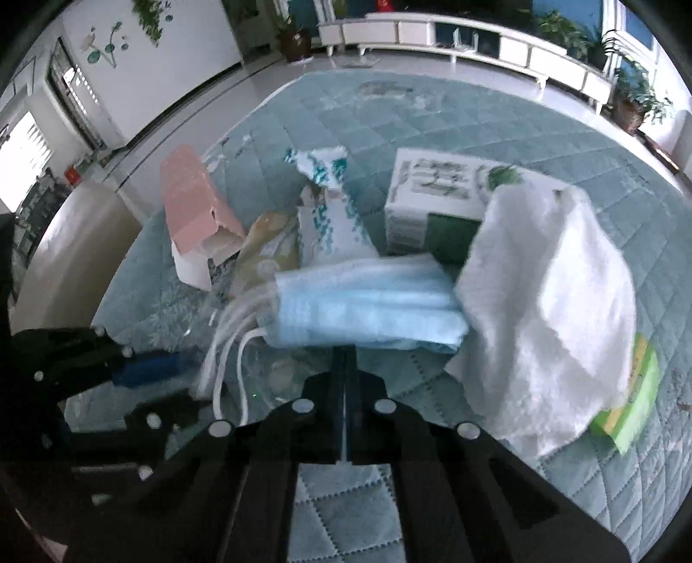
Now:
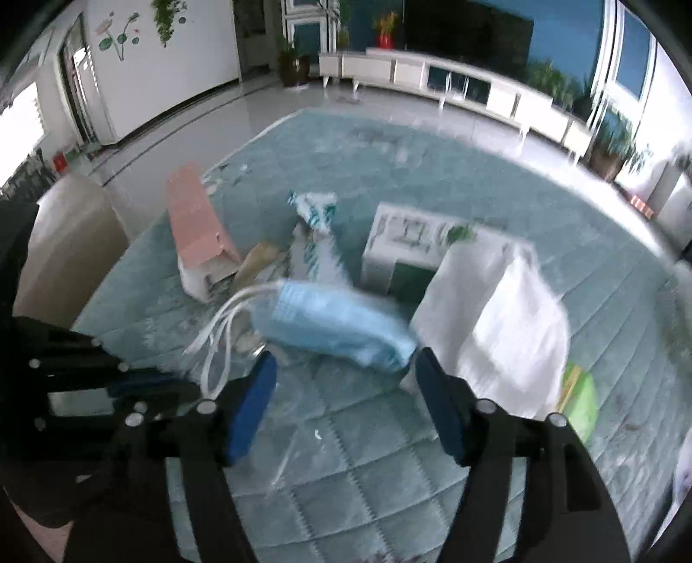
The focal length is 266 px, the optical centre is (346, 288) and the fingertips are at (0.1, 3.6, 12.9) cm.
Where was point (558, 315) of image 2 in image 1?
[624, 274]
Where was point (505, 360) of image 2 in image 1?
[573, 335]
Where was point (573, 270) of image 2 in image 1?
[624, 221]
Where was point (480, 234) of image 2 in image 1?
[527, 176]
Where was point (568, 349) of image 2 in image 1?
[635, 316]
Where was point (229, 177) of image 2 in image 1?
[231, 151]
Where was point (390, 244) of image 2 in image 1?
[418, 192]
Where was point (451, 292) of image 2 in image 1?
[501, 250]
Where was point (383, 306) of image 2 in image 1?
[419, 276]
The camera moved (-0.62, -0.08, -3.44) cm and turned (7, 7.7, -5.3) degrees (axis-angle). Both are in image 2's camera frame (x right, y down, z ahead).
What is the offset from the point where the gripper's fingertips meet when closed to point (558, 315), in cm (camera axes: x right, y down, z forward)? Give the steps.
In image 1: (624, 274)
Lens distortion: too large to triangulate
Depth ~ 12.6 cm
Right of the camera ~ 13.1 cm
Down from the camera ~ 1.7 cm
Offset = (right, down, depth) - fingertips = (13.1, 1.7, 12.6) - (0.1, 3.6, 12.9) = (13.0, -1.9, -0.3) cm
Between the fingers? no
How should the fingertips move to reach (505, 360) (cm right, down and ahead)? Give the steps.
In image 1: (573, 335)
Lens distortion: too large to triangulate
Depth ~ 11.8 cm
Right of the camera ~ 8.3 cm
Down from the camera ~ 3.8 cm
Offset = (right, down, depth) - fingertips = (8.3, 3.8, 11.8) - (0.1, 3.6, 12.9) = (8.2, 0.2, -1.1) cm
Between the fingers? no
